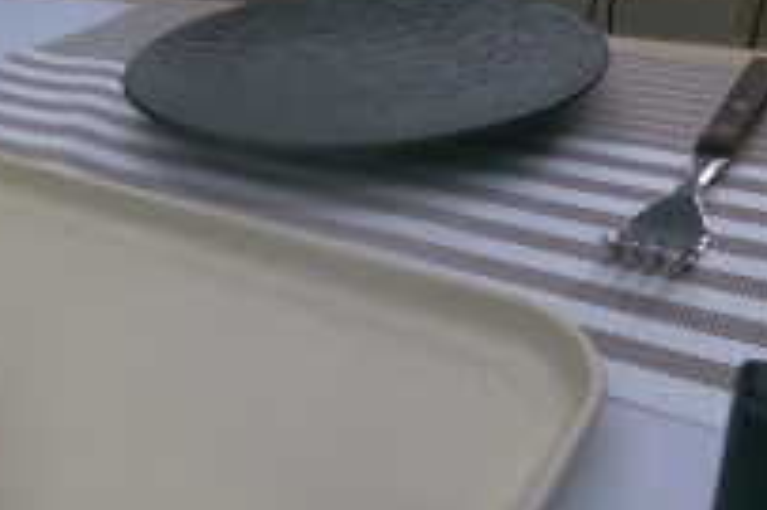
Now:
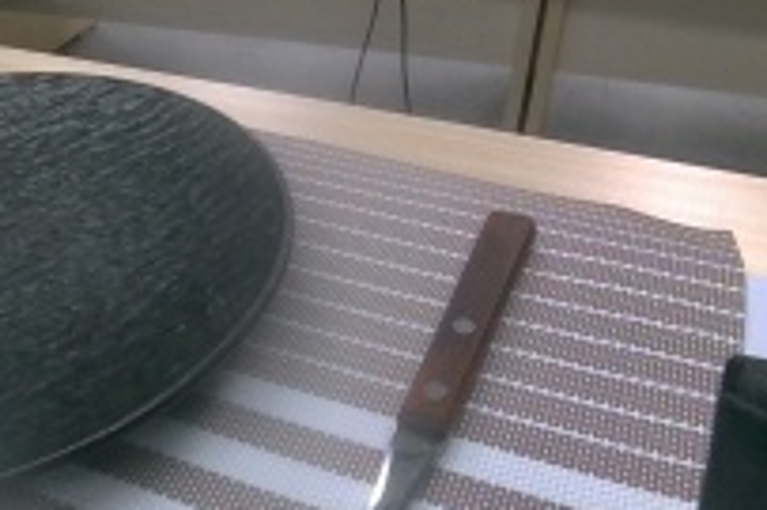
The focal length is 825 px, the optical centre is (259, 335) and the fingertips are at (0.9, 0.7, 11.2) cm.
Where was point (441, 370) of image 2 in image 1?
[726, 120]
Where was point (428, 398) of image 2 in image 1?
[718, 132]
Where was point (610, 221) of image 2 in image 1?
out of view
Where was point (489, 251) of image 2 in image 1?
[756, 73]
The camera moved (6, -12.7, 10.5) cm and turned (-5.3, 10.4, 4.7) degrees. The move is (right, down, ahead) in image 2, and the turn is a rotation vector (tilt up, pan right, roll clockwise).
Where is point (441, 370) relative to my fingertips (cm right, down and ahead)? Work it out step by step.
In image 1: (726, 120)
Lens distortion: small
Without the rotation = (726, 120) rotated by (5.3, -10.4, -4.7) degrees = (535, 27)
Disparity in y = 27 - 370 = -343 px
Pixels from centre = 27 - 335 = -308 px
Depth = (focal length * move down - pixels from centre * move ahead) / disparity = (825 * (-12.7) - (-308) * 10.5) / (-343) = (-10477.5 - (-3234)) / (-343) = -7243.5 / (-343) = 21.1 cm
Right of the camera = (x - centre x) * depth / focal length = (441 - 259) * 21.1 / 825 = 4.7 cm
Down from the camera = (y - centre y) * depth / focal length = (370 - 335) * 21.1 / 825 = 0.9 cm
From the fingertips = (right, down, depth) - fingertips = (4.7, 0.9, 21.1) - (0.9, 0.7, 11.2) = (3.8, 0.2, 9.9) cm
Is that point where the fingertips would close? no
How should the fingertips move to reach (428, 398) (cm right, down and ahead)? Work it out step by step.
In image 1: (718, 132)
Lens distortion: small
Without the rotation = (718, 132) rotated by (5.3, -10.4, -4.7) degrees = (528, 38)
Disparity in y = 38 - 398 = -360 px
Pixels from centre = 38 - 335 = -297 px
Depth = (focal length * move down - pixels from centre * move ahead) / disparity = (825 * (-12.7) - (-297) * 10.5) / (-360) = (-10477.5 - (-3118.5)) / (-360) = -7359 / (-360) = 20.4 cm
Right of the camera = (x - centre x) * depth / focal length = (428 - 259) * 20.4 / 825 = 4.2 cm
Down from the camera = (y - centre y) * depth / focal length = (398 - 335) * 20.4 / 825 = 1.6 cm
From the fingertips = (right, down, depth) - fingertips = (4.2, 1.6, 20.4) - (0.9, 0.7, 11.2) = (3.3, 0.9, 9.2) cm
Is that point where the fingertips would close? no
